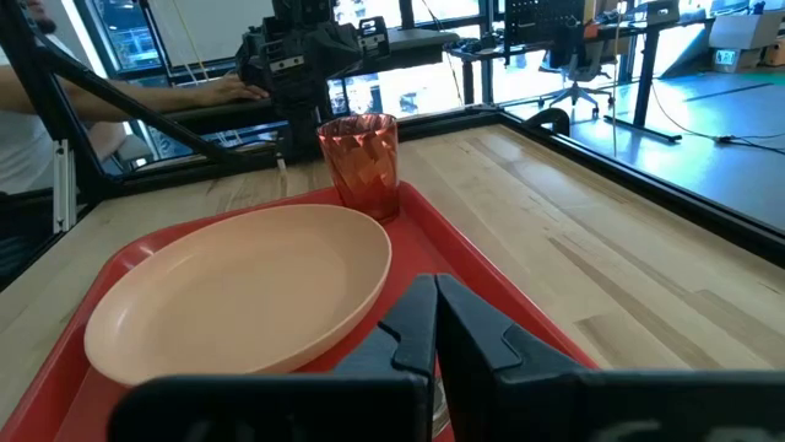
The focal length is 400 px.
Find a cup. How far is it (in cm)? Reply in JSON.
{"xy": [358, 139], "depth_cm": 41.2}
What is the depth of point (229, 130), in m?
0.979
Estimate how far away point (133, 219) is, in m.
0.585
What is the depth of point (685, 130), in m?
3.071
